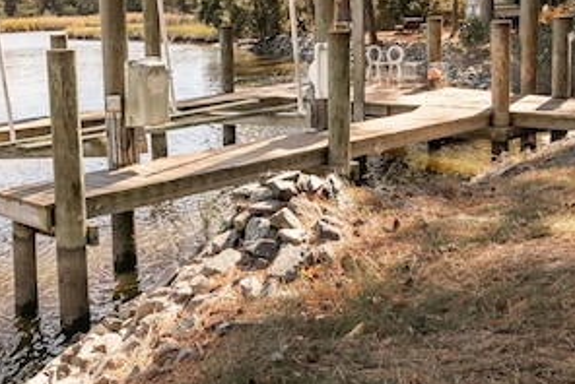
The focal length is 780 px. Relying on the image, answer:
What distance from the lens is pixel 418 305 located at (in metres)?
4.37

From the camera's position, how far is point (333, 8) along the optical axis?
352 inches

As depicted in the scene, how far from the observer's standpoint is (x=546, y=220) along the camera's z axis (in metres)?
5.80

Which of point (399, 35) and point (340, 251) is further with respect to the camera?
point (399, 35)

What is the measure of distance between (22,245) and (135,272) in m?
1.75

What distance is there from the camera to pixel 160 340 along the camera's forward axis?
4723 millimetres

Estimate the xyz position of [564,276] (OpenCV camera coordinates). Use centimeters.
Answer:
(147, 44, 453)

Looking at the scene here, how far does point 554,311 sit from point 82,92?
21.1m

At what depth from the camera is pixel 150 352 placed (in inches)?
181

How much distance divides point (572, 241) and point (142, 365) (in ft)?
9.01

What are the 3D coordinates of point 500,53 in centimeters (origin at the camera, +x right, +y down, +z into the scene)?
(261, -175, 1010)

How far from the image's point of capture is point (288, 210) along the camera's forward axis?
6.26m

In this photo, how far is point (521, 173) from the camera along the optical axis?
7907 mm

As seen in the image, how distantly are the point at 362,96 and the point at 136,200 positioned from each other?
4.57 m

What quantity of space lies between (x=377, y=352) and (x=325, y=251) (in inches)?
64.4

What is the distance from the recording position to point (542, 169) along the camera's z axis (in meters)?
7.78

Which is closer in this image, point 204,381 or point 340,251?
point 204,381

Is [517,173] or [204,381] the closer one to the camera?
[204,381]

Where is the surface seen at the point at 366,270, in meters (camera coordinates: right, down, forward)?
(0.47, 0.48, 5.02)

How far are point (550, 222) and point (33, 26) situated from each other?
73359mm

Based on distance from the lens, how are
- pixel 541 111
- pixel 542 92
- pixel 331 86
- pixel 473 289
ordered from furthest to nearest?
pixel 542 92 → pixel 541 111 → pixel 331 86 → pixel 473 289

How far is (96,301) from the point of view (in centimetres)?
737

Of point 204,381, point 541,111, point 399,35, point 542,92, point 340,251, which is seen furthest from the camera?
point 399,35
